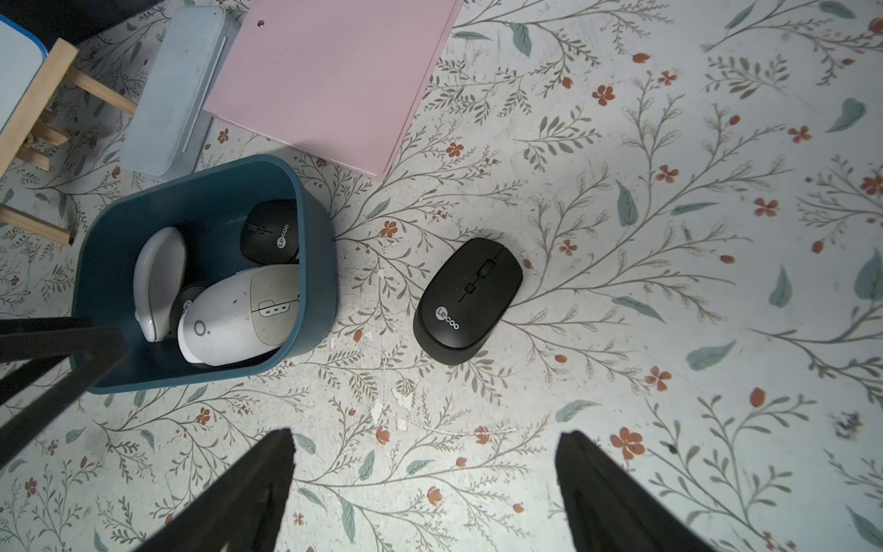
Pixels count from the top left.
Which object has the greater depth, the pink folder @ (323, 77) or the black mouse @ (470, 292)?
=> It's the pink folder.
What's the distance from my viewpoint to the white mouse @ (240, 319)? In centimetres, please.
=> Its depth is about 23.3 cm.
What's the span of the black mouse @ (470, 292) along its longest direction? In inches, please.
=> I'd put the black mouse @ (470, 292) at 3.8 in.
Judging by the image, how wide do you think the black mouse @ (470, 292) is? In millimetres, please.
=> About 57 mm across.
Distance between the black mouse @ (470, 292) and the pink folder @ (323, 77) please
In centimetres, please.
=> Close to 26.9 cm.
